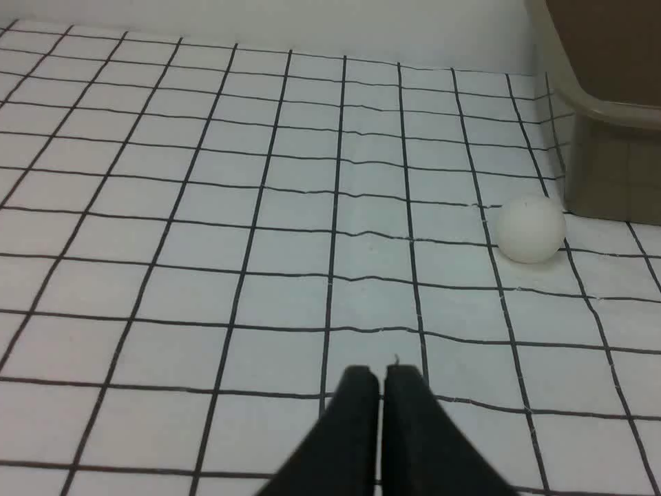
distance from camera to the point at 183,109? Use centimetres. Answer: 46.5 cm.
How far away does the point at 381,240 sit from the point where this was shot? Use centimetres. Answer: 36.5 cm.
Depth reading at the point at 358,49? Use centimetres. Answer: 55.3 cm.
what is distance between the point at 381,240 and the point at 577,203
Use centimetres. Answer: 13.2 cm.
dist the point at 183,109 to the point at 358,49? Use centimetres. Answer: 17.5 cm.
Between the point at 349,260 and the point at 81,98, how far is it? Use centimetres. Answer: 25.1 cm.
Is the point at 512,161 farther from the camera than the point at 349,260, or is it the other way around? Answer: The point at 512,161.
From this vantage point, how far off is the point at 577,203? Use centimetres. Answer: 38.9 cm.
